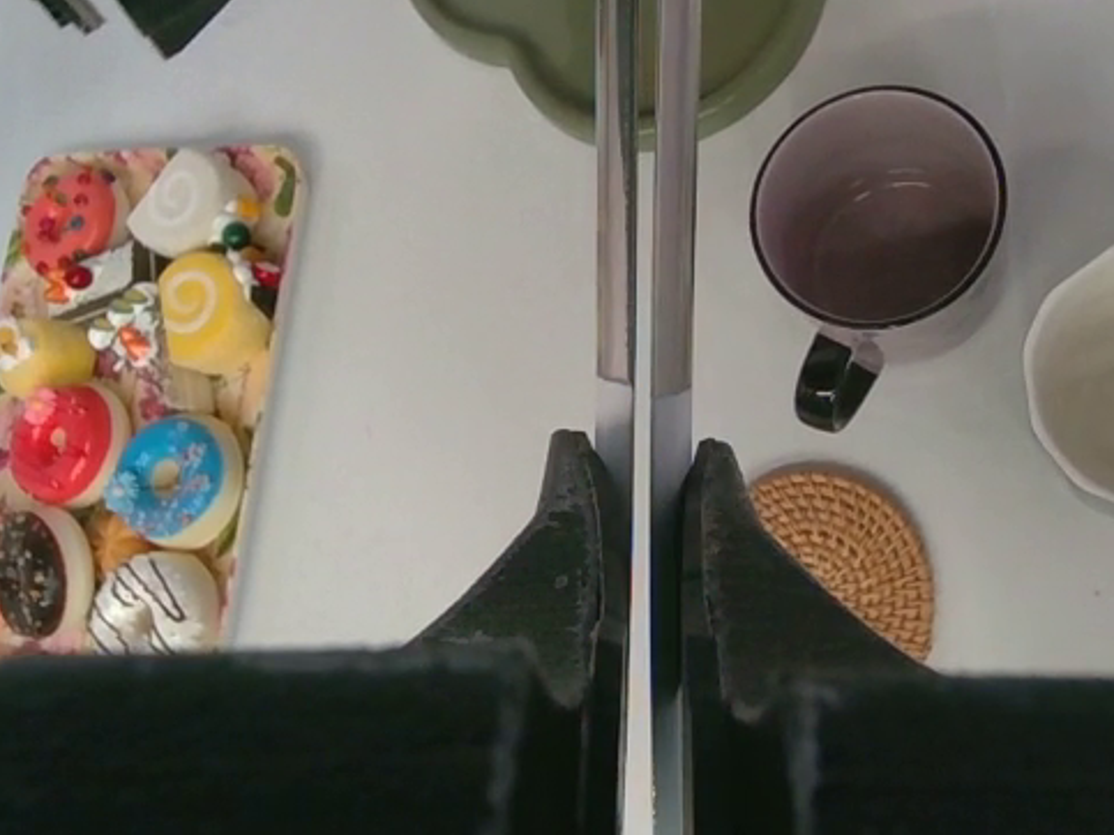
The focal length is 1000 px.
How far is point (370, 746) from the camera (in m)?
0.032
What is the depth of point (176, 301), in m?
0.512
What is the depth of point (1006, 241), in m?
0.415
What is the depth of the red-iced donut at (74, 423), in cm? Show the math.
Physical size ≈ 6.5 cm
Opposite edges: (39, 501), (91, 385)
Size in the image = √((91 − 39)² + (501 − 385)²) = 127 px
Depth = focal length × physical size / size in the image = 1000 × 6.5 / 127 = 51.2 cm
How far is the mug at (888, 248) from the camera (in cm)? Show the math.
Physical size ≈ 11.0 cm
Opposite edges: (848, 92), (917, 358)
Size in the image = √((917 − 848)² + (358 − 92)²) = 275 px
Depth = focal length × physical size / size in the image = 1000 × 11.0 / 275 = 40.0 cm
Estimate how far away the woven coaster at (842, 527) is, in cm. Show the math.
Physical size ≈ 8.3 cm
Opposite edges: (784, 470), (932, 619)
Size in the image = √((932 − 784)² + (619 − 470)²) = 210 px
Depth = focal length × physical size / size in the image = 1000 × 8.3 / 210 = 39.5 cm
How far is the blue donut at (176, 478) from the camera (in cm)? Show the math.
Physical size ≈ 6.4 cm
Opposite edges: (155, 540), (202, 417)
Size in the image = √((202 − 155)² + (540 − 417)²) = 132 px
Depth = focal length × physical size / size in the image = 1000 × 6.4 / 132 = 48.5 cm
